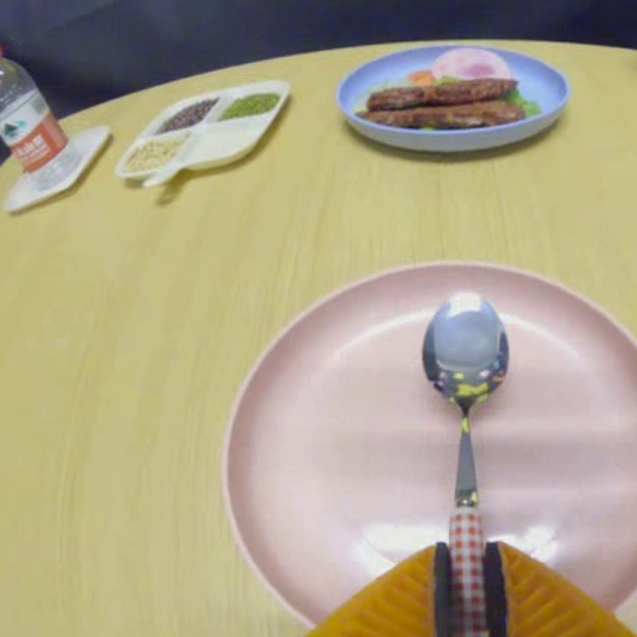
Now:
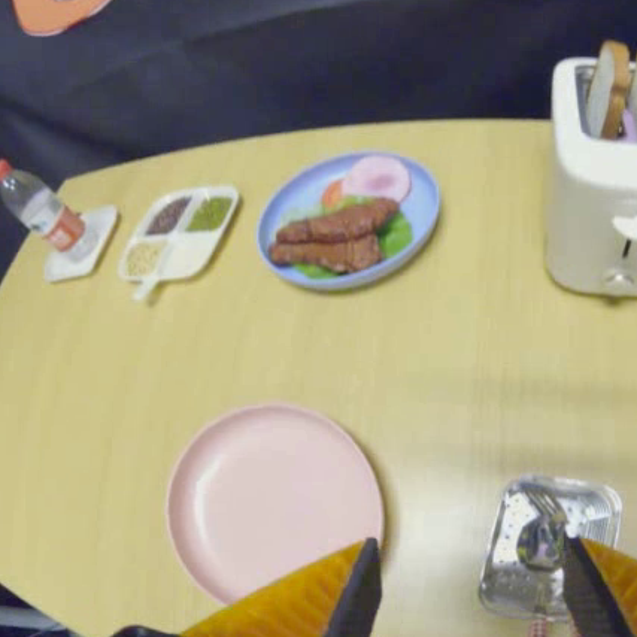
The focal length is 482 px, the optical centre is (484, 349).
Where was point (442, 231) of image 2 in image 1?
[572, 107]
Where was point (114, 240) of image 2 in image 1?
[106, 152]
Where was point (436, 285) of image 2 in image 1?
[585, 153]
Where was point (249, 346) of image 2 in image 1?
[343, 217]
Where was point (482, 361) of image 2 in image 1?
out of view
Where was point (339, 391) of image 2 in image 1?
[510, 256]
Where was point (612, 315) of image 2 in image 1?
out of view
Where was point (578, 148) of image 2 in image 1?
out of view
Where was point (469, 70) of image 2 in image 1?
out of view
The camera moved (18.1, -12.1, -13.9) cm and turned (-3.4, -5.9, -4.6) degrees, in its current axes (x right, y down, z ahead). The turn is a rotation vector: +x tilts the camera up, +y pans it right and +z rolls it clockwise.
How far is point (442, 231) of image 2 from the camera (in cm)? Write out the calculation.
Same point in image 1: (572, 107)
Lens distortion: too large to triangulate
Depth by eye ≈ 50.6 cm
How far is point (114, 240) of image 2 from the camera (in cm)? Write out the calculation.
Same point in image 1: (106, 152)
Lens distortion: too large to triangulate
Depth by eye ≈ 53.2 cm
